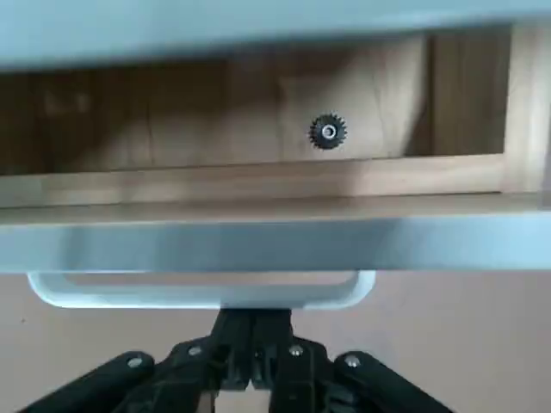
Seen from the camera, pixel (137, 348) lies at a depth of 0.463 meters.
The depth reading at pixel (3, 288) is 0.475 meters.
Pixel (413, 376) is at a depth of 0.421 meters.
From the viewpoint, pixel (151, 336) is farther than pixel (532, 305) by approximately 0.066 meters.
